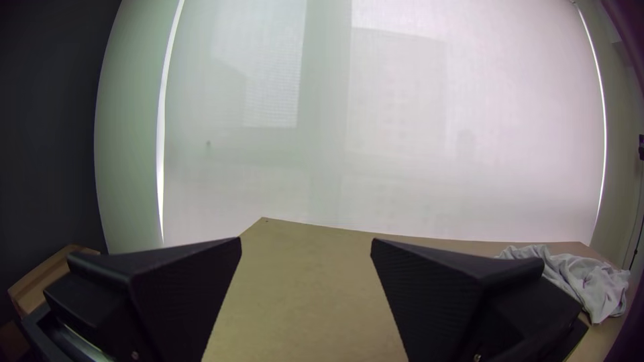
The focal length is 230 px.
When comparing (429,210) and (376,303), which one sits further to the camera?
(429,210)

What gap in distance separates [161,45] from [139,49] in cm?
13.8

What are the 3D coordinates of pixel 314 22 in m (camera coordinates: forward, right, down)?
(0.504, 0.020, -0.426)

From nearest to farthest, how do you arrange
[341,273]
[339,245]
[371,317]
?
[371,317], [341,273], [339,245]

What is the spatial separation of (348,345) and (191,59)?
79.3cm

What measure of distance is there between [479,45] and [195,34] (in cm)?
86.1

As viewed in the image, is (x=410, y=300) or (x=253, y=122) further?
(x=253, y=122)

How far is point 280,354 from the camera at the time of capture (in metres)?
0.19

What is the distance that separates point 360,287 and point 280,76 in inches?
20.25

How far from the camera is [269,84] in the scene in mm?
561

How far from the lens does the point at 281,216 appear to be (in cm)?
61.4

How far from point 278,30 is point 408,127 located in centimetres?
42.8

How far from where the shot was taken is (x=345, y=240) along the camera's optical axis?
19.60 inches

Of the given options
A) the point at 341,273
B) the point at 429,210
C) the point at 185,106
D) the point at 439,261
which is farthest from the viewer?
the point at 185,106

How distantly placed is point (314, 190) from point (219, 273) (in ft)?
1.67

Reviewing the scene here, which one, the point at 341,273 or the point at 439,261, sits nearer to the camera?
the point at 439,261

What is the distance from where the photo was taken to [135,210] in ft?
2.48

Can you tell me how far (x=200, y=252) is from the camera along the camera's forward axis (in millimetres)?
70

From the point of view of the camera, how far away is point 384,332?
8.86 inches

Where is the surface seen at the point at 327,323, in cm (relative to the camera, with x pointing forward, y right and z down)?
(24.4, 2.4, 17.0)

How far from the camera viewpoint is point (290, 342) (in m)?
0.21

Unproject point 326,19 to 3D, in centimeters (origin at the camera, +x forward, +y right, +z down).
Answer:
(49.8, 5.0, -43.2)

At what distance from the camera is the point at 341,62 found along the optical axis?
52.0 cm
